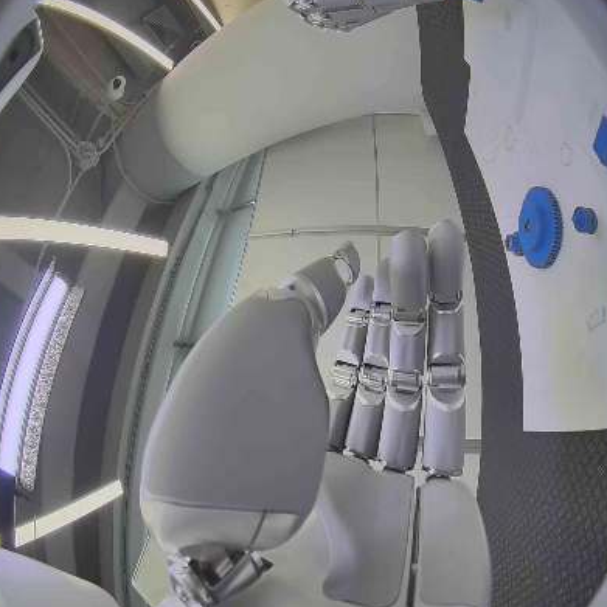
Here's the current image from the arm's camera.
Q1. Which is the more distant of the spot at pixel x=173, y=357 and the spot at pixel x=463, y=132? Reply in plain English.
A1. The spot at pixel x=173, y=357 is further.

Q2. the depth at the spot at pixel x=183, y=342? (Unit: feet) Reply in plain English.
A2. 4.9 feet or so.

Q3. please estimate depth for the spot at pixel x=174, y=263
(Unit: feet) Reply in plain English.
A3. I'd say 5.1 feet.

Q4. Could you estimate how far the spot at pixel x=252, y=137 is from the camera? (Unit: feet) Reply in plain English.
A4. The camera is 4.5 feet from the spot at pixel x=252, y=137.

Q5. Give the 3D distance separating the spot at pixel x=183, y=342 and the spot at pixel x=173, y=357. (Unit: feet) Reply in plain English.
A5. About 0.4 feet apart.

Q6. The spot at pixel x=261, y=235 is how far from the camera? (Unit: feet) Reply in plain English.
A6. 4.5 feet.

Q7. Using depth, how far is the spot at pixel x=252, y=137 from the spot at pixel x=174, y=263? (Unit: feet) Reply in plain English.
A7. Somewhere around 3.3 feet.

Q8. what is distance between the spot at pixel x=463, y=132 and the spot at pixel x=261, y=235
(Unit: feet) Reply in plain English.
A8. Somewhere around 4.1 feet.

